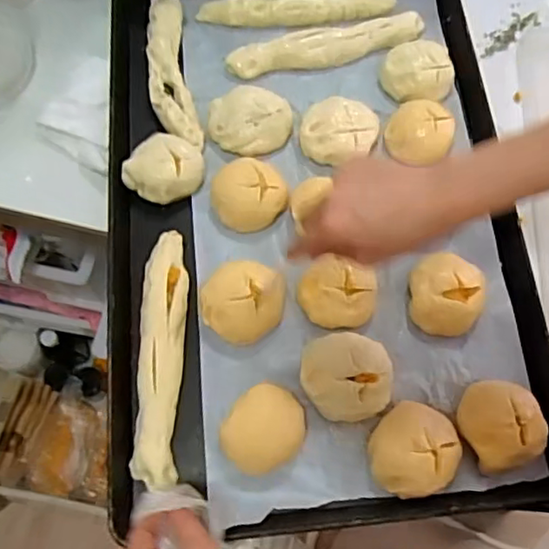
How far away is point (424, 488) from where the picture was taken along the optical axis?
0.50 metres

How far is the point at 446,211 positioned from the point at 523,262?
0.25 m

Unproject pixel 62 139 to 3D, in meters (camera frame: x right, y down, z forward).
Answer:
(-0.224, -0.143, 0.640)

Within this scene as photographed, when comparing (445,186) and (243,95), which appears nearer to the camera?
(445,186)

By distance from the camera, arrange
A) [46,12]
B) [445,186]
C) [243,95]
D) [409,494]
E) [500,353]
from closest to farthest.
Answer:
[445,186] < [409,494] < [500,353] < [243,95] < [46,12]

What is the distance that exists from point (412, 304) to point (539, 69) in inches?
12.81

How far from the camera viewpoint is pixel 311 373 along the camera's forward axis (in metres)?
0.53

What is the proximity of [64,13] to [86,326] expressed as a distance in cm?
53.7

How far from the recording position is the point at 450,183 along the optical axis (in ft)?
1.29

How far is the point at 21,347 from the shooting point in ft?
4.13

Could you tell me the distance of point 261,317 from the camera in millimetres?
548

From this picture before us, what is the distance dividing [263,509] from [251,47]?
0.48 meters

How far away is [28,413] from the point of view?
1.26 meters

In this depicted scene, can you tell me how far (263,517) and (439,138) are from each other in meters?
0.40

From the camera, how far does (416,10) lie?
2.354ft

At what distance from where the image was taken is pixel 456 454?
20.06 inches

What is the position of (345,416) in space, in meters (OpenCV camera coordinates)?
(0.063, 0.126, 0.534)

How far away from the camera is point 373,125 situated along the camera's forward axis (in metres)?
0.62

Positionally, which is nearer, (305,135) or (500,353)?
(500,353)

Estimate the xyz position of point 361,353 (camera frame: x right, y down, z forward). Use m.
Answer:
(0.078, 0.071, 0.539)

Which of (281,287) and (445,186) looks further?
(281,287)

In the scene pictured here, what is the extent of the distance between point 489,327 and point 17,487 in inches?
39.90

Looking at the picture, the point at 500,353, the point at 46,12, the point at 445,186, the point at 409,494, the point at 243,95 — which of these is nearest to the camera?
the point at 445,186
